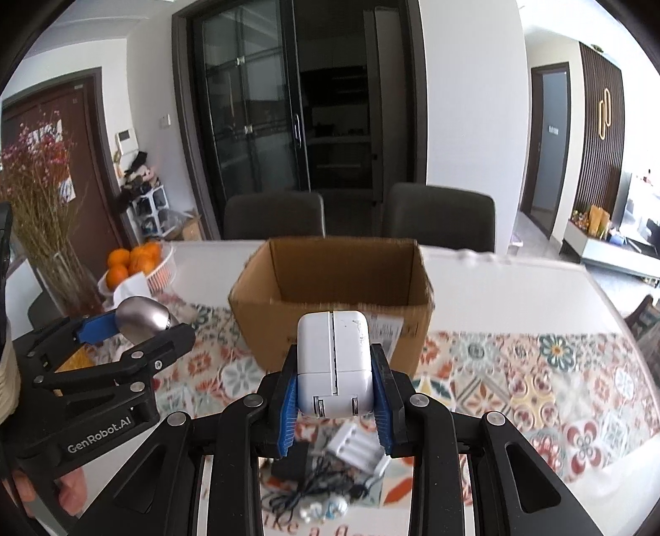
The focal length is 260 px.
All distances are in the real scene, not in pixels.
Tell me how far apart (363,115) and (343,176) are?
0.81 metres

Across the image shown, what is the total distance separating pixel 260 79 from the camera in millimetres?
1256

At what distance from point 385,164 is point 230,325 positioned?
1.43 metres

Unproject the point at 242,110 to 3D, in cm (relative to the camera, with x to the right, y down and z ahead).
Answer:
(-57.2, -103.7, 139.3)

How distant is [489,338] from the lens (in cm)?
38.0

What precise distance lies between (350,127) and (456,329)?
2820 mm

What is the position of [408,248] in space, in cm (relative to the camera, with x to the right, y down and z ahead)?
(11.5, -2.9, 36.7)

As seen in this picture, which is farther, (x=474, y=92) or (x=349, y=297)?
(x=474, y=92)

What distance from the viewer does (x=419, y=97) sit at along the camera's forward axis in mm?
1067

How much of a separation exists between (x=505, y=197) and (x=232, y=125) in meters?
1.78

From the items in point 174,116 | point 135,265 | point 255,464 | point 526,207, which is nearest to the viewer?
point 255,464

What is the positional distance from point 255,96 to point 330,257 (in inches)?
58.98

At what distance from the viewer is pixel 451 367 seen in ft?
1.13

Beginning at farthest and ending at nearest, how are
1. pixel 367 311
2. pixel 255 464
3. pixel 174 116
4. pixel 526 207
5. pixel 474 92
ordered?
pixel 526 207, pixel 174 116, pixel 474 92, pixel 367 311, pixel 255 464

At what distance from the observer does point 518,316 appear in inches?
16.22

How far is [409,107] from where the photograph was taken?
48.61 inches

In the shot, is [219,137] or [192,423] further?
[219,137]

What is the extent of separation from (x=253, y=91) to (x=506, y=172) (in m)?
1.60

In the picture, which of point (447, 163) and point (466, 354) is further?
point (447, 163)

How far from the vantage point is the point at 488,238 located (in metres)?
0.72

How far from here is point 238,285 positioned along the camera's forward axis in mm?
314

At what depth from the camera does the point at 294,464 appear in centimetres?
22.4

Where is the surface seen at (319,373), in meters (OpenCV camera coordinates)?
(-0.004, 0.036, 0.084)
